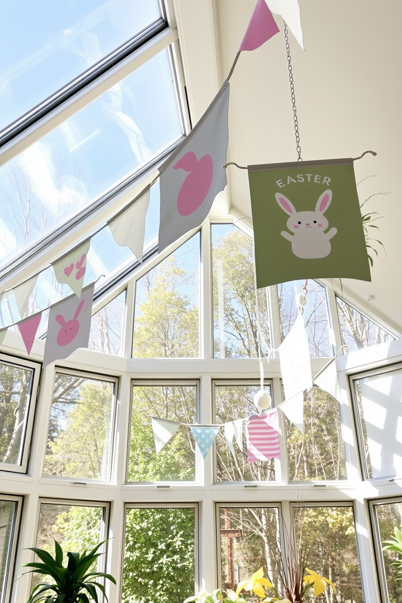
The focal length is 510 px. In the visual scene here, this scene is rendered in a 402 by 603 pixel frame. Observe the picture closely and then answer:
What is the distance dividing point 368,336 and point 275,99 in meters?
2.77

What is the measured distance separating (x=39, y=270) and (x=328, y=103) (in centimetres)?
273

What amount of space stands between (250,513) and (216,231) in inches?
126

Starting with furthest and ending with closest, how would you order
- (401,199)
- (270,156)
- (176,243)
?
(176,243)
(270,156)
(401,199)

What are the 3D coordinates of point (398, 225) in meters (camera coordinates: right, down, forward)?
(1.56, -0.60, 4.03)

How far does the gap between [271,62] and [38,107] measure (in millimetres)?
1609

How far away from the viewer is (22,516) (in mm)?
4367

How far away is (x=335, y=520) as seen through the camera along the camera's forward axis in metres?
4.85

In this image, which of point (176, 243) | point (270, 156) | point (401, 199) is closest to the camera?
point (401, 199)

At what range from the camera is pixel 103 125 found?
3.94 m

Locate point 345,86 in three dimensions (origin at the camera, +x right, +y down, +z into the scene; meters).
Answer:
(0.94, -1.39, 3.31)

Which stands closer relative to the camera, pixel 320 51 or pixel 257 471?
pixel 320 51

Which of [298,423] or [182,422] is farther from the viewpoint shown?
[182,422]

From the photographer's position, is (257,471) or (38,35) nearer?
(38,35)

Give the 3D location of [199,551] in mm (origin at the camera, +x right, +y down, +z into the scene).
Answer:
(-17, 2320, 4742)

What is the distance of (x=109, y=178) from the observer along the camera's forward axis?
175 inches

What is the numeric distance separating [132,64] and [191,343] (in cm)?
304

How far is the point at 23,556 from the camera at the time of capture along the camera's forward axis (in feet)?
13.6

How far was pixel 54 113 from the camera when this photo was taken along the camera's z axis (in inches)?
132

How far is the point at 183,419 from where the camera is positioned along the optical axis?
5.29m

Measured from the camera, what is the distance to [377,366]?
5.07 m

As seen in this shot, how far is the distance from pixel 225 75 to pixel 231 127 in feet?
1.84

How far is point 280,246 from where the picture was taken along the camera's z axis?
5.25 ft
